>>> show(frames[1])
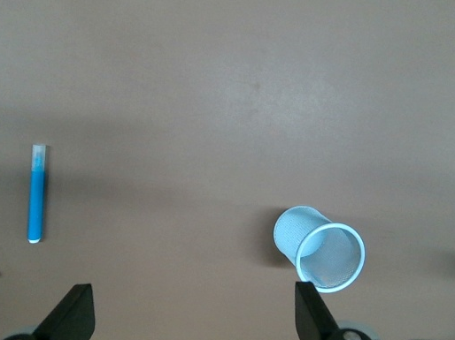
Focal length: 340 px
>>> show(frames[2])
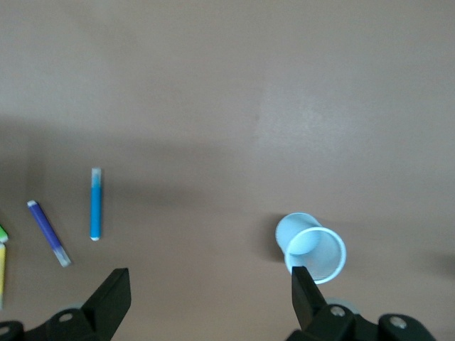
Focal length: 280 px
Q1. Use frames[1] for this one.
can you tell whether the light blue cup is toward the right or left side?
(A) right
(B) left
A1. A

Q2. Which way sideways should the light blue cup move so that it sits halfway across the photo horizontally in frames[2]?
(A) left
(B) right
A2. A

